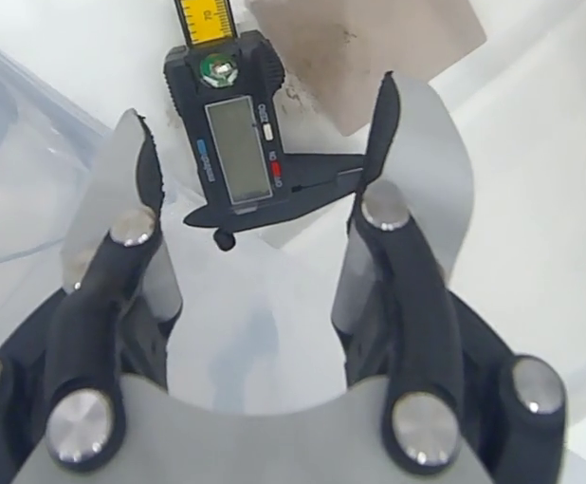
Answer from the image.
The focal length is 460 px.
closer one (the point at (483, 183), the point at (82, 321)): The point at (82, 321)
d_depth(the point at (249, 167), the point at (141, 151)): 2.8 centimetres
the point at (156, 65) / the point at (82, 321) distance: 9.1 centimetres
the point at (156, 65) distance to camera: 13.5 centimetres
